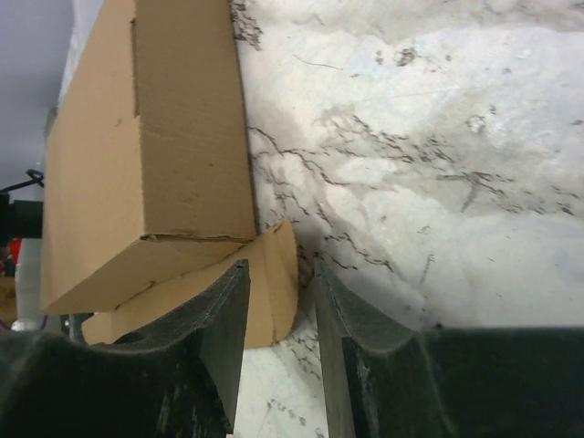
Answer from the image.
Which one is more in the foreground, the spot at pixel (277,100) or the spot at pixel (516,123)?
The spot at pixel (516,123), it seems.
How far apart are the spot at pixel (516,123) and the point seen at (173,119) in real space, point to point? In mm, please. A rough figure will do.
I get 150 mm.
Which is farther from the spot the photo was taken from, the spot at pixel (42,44) or the point seen at (173,119)?
The spot at pixel (42,44) is farther.
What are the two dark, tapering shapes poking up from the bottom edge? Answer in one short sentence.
They are the fingers of the gripper.
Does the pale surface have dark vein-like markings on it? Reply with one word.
Yes
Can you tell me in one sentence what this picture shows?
A brown cardboard box with an open flap sits on a white, dark-veined surface, with the black fingers of a gripper in front of it.
